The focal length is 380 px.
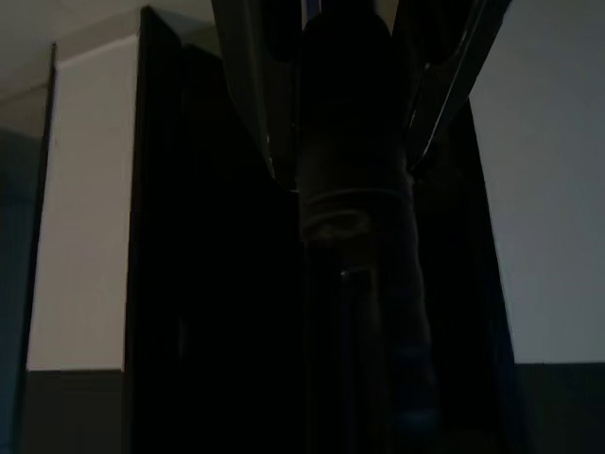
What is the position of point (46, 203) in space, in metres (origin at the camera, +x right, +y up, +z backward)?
(-0.552, 0.064, -0.792)

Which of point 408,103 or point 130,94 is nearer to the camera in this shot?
point 408,103

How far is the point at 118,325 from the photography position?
65.7 cm

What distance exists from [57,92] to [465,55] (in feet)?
3.341

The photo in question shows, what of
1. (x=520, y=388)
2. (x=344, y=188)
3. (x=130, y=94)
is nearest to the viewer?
(x=344, y=188)

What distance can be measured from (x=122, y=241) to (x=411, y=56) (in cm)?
72.3

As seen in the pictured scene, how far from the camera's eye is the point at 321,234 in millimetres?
65

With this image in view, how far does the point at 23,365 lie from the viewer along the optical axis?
726 millimetres

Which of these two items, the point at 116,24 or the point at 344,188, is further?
the point at 116,24

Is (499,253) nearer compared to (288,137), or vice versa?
(288,137)

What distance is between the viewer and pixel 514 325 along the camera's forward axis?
45.2cm

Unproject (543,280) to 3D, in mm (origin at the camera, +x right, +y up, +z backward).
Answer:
(289, -57, -452)

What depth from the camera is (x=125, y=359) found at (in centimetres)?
64.1

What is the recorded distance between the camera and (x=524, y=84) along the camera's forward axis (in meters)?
0.507

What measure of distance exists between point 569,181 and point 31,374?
951 millimetres

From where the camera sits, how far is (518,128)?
50.1 centimetres

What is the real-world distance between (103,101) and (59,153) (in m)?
0.151

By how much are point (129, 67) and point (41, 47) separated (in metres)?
0.342

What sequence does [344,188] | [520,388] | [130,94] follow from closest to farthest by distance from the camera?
1. [344,188]
2. [520,388]
3. [130,94]

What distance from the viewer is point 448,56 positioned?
2.43 inches

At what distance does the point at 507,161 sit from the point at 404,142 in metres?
0.500

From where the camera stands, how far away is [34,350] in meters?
0.719

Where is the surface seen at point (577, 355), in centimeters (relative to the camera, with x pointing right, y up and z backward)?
(30.8, -13.8, -42.1)
